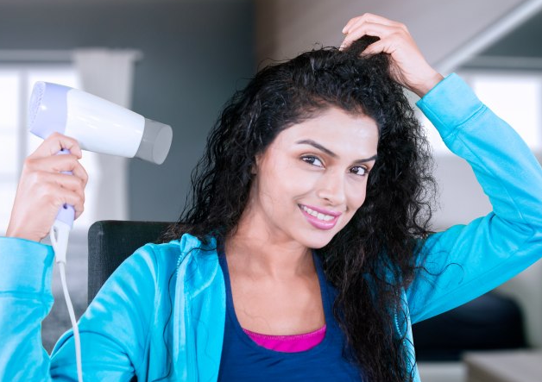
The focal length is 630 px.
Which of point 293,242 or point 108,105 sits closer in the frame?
point 108,105

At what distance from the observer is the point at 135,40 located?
17.4 ft

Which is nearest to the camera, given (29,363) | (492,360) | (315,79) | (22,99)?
(29,363)

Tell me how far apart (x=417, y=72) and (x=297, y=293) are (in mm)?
458

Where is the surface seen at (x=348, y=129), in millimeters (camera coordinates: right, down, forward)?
(132, -105, 1081)

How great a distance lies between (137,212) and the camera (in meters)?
5.22

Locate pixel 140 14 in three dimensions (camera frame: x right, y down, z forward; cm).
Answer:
(-111, -150, 533)

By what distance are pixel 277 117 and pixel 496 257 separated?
465 mm

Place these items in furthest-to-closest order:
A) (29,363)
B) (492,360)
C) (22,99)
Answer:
1. (22,99)
2. (492,360)
3. (29,363)

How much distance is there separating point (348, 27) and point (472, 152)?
32cm

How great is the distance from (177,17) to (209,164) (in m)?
4.39

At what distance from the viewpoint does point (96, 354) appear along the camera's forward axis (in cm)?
94

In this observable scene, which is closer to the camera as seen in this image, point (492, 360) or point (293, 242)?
point (293, 242)

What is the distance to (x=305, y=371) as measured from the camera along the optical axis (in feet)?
3.43

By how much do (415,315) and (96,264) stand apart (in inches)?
24.8

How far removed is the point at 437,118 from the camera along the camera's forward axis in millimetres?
1092

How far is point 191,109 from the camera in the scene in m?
5.32

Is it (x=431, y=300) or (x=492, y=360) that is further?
(x=492, y=360)

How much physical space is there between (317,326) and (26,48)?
15.6ft

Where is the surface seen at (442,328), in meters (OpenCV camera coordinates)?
(0.63, 0.50, 2.32)

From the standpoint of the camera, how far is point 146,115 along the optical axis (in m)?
5.11

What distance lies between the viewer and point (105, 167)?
4972 mm

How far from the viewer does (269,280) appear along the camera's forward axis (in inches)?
46.3
